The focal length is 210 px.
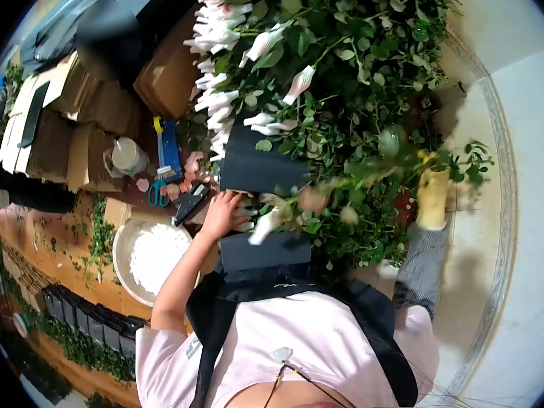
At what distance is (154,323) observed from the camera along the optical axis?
324 millimetres

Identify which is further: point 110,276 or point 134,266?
point 110,276

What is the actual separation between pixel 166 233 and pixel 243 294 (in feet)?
3.372

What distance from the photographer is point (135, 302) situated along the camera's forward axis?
119.2cm

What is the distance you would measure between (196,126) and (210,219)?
0.349 m

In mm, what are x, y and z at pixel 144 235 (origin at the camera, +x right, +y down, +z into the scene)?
(-780, 192, 1099)

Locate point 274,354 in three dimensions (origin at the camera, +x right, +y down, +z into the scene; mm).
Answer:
(0, 171, 193)

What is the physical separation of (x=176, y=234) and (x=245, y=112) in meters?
0.874

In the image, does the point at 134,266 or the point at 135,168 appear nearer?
the point at 135,168

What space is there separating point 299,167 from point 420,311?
19.30 inches

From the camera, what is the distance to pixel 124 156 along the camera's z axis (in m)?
0.457

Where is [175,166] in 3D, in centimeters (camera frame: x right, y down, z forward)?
(-30.4, -11.6, 59.7)

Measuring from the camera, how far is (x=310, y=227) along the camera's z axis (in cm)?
59.0

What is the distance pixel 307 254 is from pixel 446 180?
0.361 m

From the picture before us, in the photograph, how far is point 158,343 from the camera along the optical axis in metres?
0.237

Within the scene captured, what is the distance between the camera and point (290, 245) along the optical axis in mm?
484

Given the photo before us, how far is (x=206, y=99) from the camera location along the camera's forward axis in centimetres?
49.5

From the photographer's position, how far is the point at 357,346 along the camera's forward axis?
0.188m

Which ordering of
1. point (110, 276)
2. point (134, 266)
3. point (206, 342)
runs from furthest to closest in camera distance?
point (110, 276)
point (134, 266)
point (206, 342)

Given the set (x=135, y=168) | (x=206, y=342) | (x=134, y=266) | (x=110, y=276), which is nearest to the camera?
(x=206, y=342)

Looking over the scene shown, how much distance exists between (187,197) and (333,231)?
46.8 centimetres

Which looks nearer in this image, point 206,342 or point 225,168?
point 206,342

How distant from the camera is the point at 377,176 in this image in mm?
293
